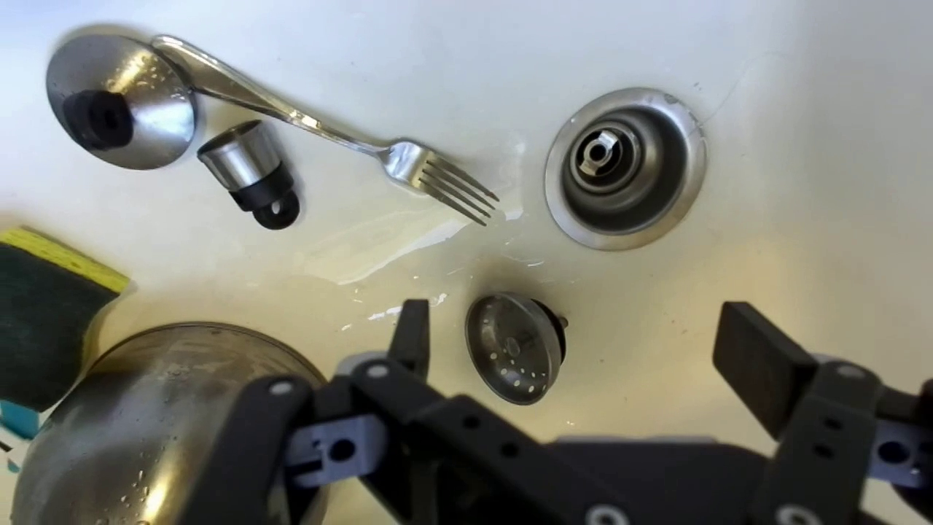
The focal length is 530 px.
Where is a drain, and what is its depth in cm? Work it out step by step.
Pixel: (627, 157)
Endpoints: (563, 230), (686, 108)
Size in pixels = √((686 − 563)² + (230 − 108)²) = 173 px
Physical size ≈ 11.1 cm
Depth = focal length × physical size / size in pixels = 530 × 11.1 / 173 = 34.0 cm
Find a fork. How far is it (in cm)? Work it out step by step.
Pixel: (416, 166)
Endpoints: (151, 43), (492, 203)
Size in pixels = √((492 − 151)² + (203 − 43)²) = 377 px
Physical size ≈ 21.4 cm
Depth = focal length × physical size / size in pixels = 530 × 21.4 / 377 = 30.1 cm
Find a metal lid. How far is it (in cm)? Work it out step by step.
Pixel: (121, 97)
Endpoints: (84, 148), (156, 54)
Size in pixels = √((156 − 84)² + (148 − 54)²) = 118 px
Physical size ≈ 6.4 cm
Depth = focal length × physical size / size in pixels = 530 × 6.4 / 118 = 28.7 cm
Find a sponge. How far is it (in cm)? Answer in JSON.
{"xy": [60, 286], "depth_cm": 33.3}
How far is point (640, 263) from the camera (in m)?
0.389
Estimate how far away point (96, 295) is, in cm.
34.4
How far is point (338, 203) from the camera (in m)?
0.347
